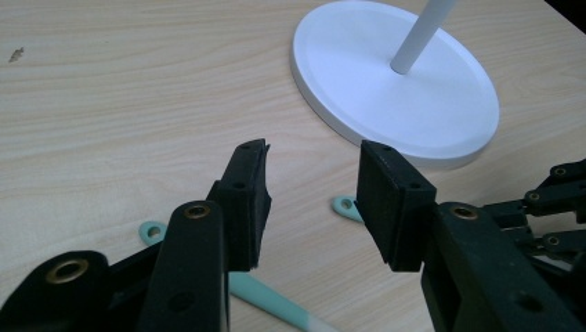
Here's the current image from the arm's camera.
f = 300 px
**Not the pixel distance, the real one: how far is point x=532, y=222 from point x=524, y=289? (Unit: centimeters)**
approx. 24.5cm

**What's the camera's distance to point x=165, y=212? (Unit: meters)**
approx. 0.182m

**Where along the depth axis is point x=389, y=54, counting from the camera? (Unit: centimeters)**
approx. 29.5cm

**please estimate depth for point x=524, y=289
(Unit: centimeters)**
approx. 5.2cm

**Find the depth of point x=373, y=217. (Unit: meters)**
approx. 0.098m

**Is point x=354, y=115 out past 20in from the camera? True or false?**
false

